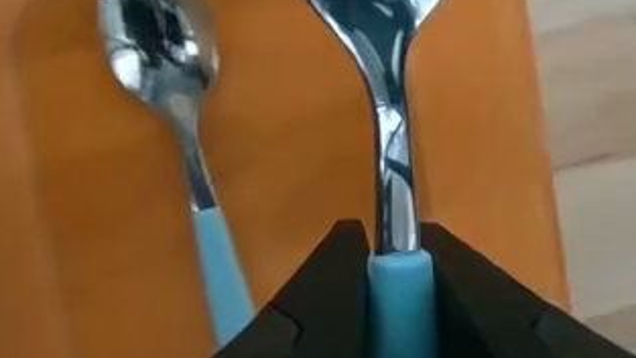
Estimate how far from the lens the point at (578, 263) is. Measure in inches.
8
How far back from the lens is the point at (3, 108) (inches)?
7
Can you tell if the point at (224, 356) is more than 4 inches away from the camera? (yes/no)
no
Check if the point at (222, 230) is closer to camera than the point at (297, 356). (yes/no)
no
